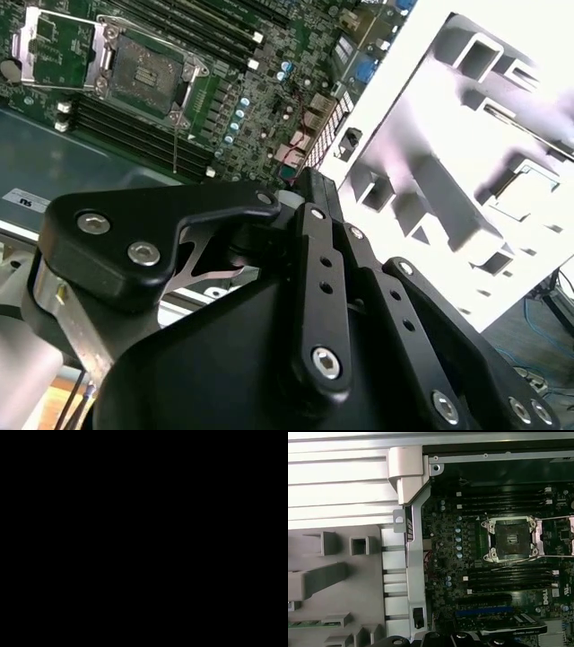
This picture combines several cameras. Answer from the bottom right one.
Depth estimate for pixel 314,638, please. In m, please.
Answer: 0.370
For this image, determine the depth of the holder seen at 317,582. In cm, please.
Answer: 27.1
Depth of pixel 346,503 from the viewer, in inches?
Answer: 15.0
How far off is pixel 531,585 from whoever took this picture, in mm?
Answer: 360
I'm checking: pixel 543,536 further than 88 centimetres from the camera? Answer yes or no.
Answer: no
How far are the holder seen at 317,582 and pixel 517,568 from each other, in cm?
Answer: 30.0
